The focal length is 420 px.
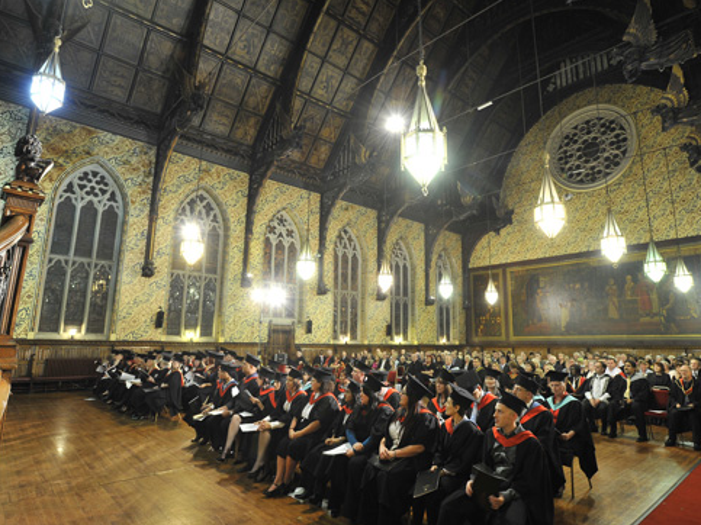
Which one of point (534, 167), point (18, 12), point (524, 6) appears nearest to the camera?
point (18, 12)

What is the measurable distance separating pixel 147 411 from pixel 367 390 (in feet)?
20.7

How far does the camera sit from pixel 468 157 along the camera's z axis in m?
19.4

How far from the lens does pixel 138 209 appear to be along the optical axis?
42.2 feet

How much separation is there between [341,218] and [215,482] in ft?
43.2

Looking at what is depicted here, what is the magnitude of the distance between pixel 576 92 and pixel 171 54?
16.4m

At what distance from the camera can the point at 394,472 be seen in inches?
159

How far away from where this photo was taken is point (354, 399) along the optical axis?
17.5 feet

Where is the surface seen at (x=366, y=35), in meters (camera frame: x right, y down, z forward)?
(0.57, -7.90, 14.50)

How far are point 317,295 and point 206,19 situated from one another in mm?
9638

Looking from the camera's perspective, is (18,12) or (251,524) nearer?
(251,524)

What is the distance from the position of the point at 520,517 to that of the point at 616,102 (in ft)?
62.9

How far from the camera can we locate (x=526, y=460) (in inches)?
128

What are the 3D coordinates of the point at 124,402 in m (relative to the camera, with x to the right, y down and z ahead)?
(-5.03, 3.12, 9.46)

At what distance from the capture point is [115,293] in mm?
12293

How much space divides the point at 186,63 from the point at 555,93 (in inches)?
616

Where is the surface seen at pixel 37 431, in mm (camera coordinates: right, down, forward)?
(-5270, 2846, 7199)

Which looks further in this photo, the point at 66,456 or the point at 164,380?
the point at 164,380

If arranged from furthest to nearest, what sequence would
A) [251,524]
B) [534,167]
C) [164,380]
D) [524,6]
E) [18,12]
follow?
[534,167] → [524,6] → [18,12] → [164,380] → [251,524]

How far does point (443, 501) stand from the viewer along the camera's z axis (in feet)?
11.8

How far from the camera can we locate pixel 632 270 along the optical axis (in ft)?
51.9

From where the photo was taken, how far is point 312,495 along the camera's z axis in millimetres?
4910

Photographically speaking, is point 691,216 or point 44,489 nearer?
point 44,489
